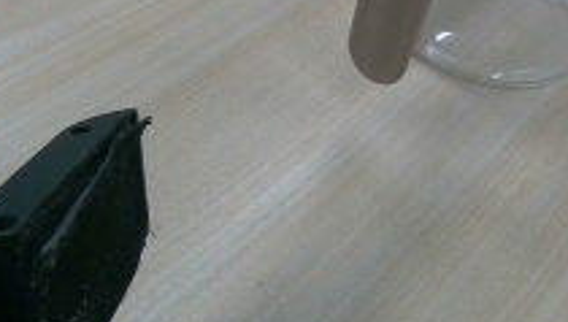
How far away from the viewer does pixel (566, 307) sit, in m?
Somewhere near 0.141 metres.

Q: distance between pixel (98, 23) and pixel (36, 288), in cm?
Straight line: 13.4 centimetres.

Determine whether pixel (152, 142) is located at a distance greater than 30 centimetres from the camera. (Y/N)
N

